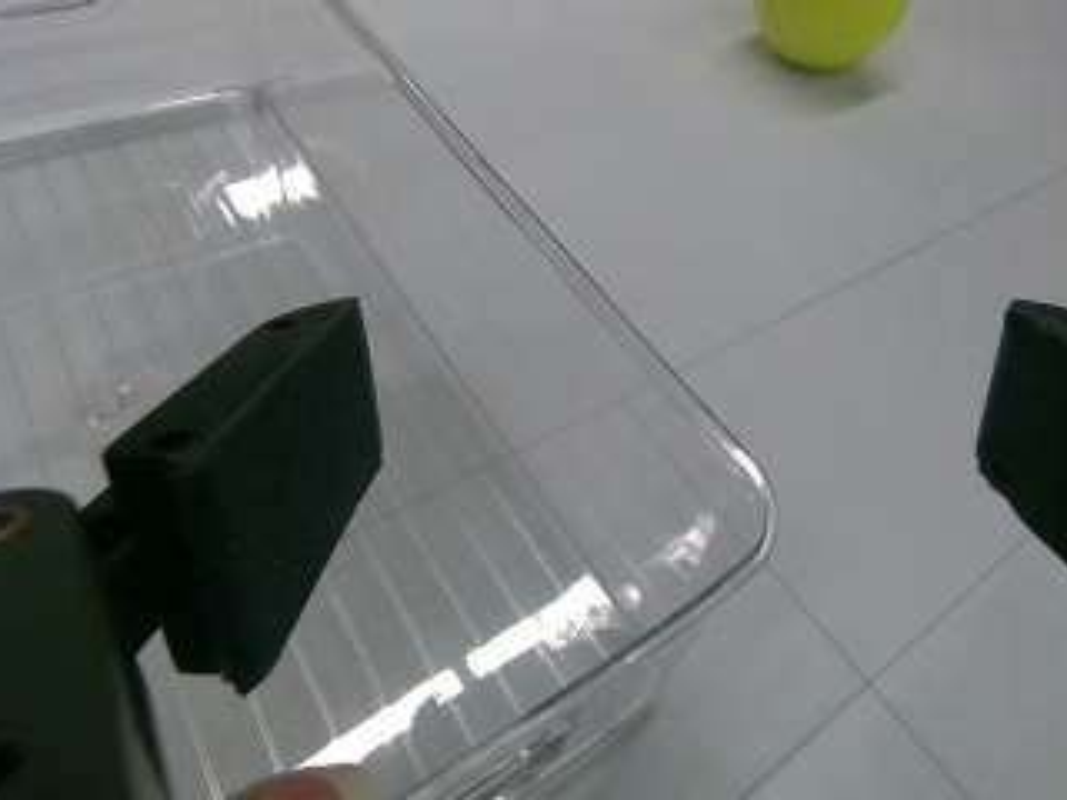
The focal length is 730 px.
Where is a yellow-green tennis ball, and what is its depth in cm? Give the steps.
Pixel: (831, 41)
Endpoints: (765, 35), (888, 35)
Size in pixels = 888 - 765 = 123 px
Real size ≈ 5.1 cm
Distance from the camera = focal length × real size / size in pixels = 730 × 5.1 / 123 = 30.3 cm
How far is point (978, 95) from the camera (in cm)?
33.9
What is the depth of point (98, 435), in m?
0.167
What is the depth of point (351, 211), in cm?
22.7
